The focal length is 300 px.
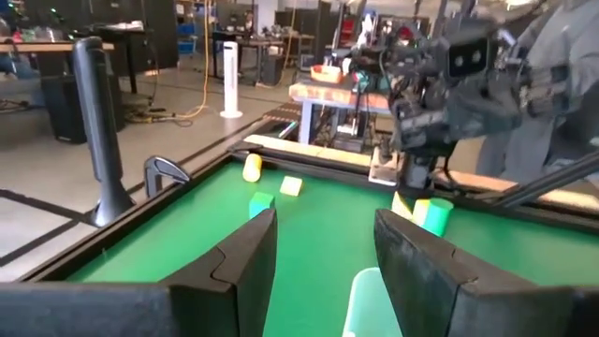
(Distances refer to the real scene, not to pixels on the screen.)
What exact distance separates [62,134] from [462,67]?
3489 millimetres

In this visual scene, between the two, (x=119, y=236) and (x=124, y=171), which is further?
(x=124, y=171)

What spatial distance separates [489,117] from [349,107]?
4.207 feet

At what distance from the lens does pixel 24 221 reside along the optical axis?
1738 mm

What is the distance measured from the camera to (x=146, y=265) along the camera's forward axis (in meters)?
0.34

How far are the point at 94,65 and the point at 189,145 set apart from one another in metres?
1.49

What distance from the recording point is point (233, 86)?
382.9 cm

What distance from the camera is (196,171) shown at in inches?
21.15

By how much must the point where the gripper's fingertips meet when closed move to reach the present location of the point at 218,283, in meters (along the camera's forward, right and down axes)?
(-0.052, -0.026, 0.002)

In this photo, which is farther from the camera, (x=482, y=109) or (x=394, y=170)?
(x=394, y=170)

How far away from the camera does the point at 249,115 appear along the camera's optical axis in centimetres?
402.3

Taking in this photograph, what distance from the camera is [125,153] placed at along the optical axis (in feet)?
8.67

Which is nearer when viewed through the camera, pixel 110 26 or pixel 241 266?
pixel 241 266

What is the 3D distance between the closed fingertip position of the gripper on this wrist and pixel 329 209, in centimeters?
38.0

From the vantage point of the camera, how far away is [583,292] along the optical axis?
3.6 cm

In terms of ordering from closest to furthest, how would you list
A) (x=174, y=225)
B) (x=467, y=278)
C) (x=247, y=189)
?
(x=467, y=278)
(x=174, y=225)
(x=247, y=189)

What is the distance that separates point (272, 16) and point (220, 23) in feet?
2.77

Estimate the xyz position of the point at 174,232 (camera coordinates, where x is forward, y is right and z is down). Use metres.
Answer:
(0.403, -0.169, 0.082)

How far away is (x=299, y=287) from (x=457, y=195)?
34.6 centimetres

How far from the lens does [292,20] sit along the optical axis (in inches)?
188.89

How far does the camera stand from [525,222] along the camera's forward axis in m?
0.49

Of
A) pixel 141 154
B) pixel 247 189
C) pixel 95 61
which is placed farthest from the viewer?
pixel 141 154

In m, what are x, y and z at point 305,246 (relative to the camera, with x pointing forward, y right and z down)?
(0.397, 0.005, 0.099)

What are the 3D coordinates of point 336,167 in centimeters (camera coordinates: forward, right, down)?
(61.2, 7.0, -0.8)

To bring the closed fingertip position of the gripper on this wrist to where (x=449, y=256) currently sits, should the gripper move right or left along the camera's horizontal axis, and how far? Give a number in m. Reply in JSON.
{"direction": "right", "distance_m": 0.024}

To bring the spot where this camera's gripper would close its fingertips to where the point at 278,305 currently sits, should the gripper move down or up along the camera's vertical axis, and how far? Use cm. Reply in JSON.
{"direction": "down", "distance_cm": 11.8}

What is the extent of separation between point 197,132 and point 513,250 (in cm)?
326.5
